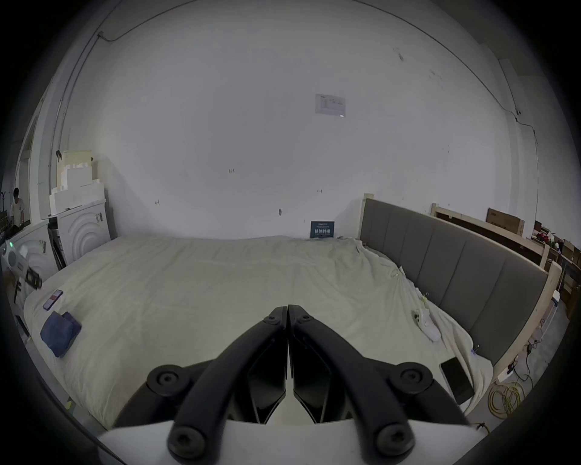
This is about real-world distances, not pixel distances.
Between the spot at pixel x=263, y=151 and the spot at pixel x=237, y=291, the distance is 876 mm.
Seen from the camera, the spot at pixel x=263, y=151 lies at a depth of 1043 mm.
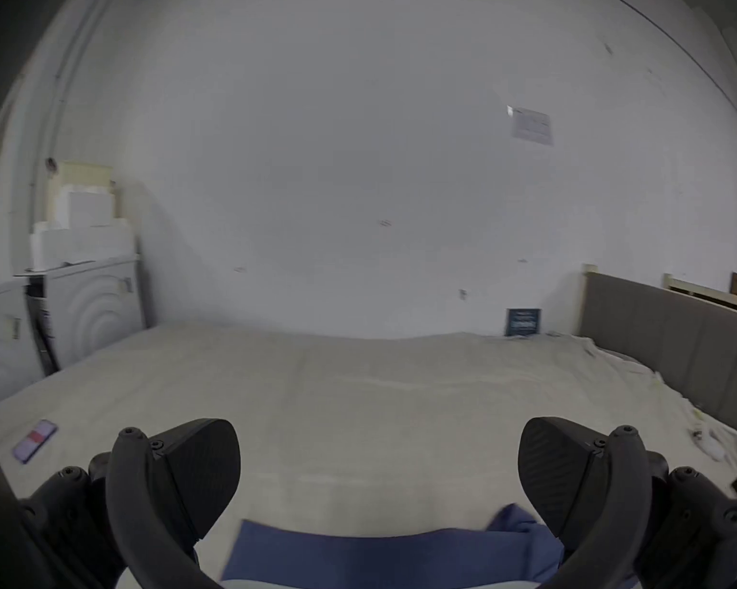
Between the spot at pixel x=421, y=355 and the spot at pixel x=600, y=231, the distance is 1086 mm.
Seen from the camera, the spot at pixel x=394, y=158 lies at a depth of 1002 mm.
